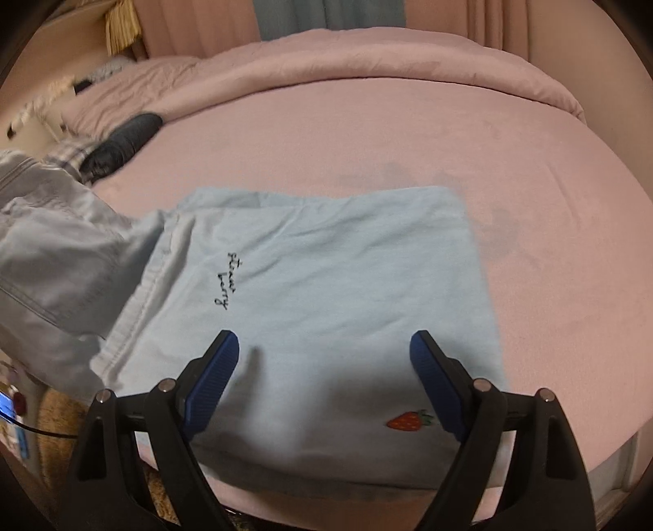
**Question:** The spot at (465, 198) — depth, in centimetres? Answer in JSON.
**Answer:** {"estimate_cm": 18.0}

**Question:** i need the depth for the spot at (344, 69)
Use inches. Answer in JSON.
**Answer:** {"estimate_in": 16.7}

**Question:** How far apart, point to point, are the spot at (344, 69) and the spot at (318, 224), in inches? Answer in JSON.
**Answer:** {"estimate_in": 19.2}

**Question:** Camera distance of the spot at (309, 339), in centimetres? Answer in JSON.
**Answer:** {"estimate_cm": 12.7}

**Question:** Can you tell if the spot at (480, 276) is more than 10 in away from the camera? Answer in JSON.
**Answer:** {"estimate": false}

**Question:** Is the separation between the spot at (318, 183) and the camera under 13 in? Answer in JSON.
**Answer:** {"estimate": true}

